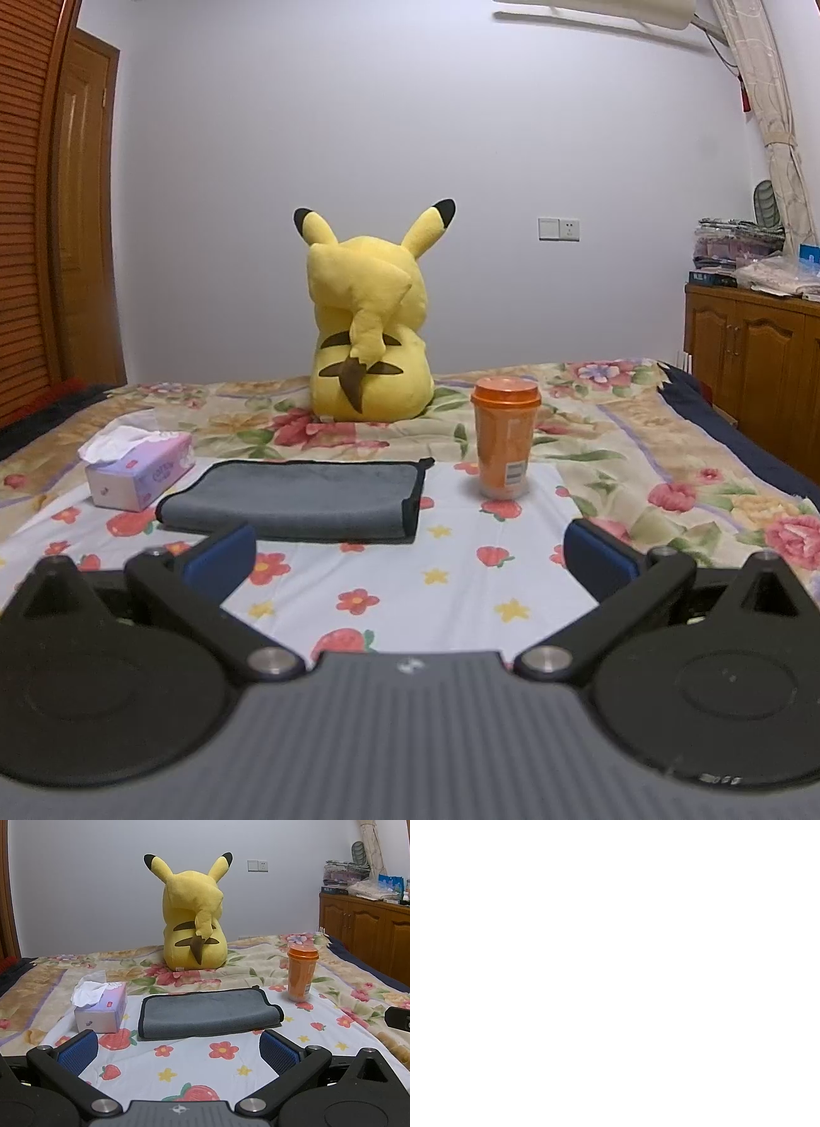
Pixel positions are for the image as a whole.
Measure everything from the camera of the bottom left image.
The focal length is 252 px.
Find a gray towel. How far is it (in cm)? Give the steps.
Pixel: (208, 1012)
Edges: (139, 1019), (280, 1007)
Size in pixels = √((280 - 139)² + (1019 - 1007)²) = 142 px
True size ≈ 30.0 cm
Distance from the camera = focal length × true size / size in pixels = 252 × 30.0 / 142 = 53.2 cm
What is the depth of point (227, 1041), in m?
0.457
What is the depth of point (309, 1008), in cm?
55.1
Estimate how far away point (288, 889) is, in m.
1.840
